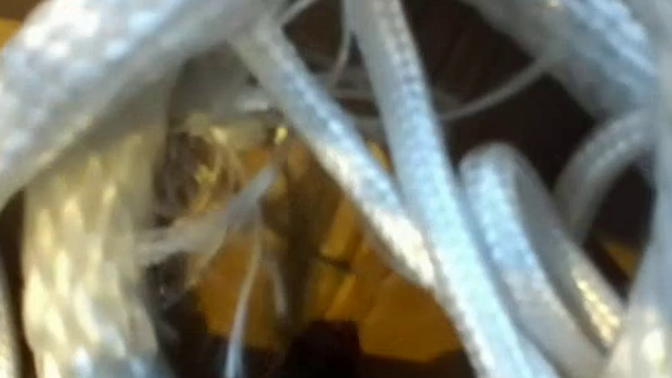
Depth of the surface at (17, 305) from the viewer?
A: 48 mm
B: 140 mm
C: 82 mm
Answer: B: 140 mm
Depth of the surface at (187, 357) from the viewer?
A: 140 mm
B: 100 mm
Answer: A: 140 mm
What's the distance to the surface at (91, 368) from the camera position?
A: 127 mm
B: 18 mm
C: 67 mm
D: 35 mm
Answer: A: 127 mm
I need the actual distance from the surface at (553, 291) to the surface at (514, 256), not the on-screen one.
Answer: 7 mm.
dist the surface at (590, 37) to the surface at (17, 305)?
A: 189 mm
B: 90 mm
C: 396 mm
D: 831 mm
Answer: B: 90 mm
